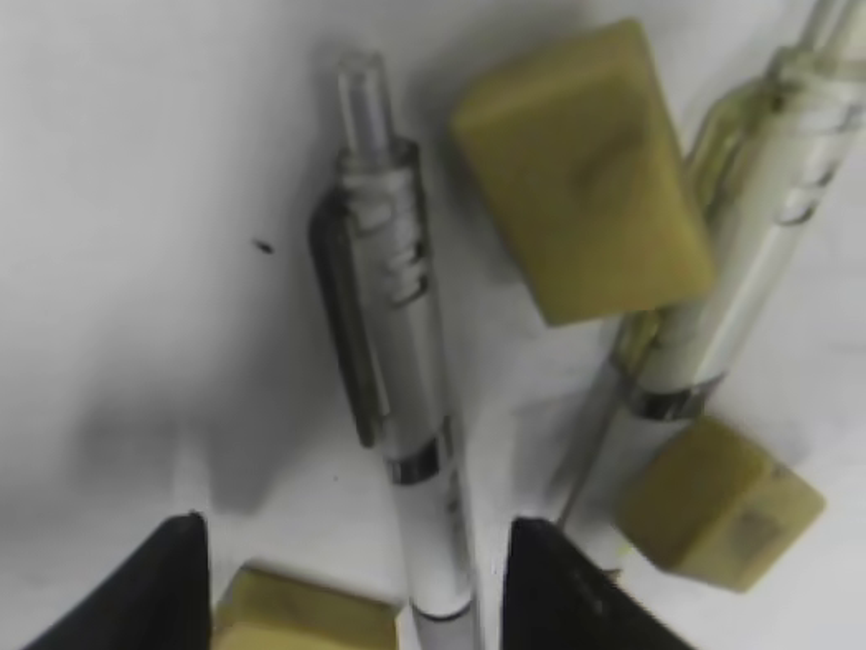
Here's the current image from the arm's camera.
A card covers exactly one half of the image, left or right. Which half must it be if the tan eraser is hidden?
left
Facing the same way as the lens, would the tan eraser be off to your left or right?
left
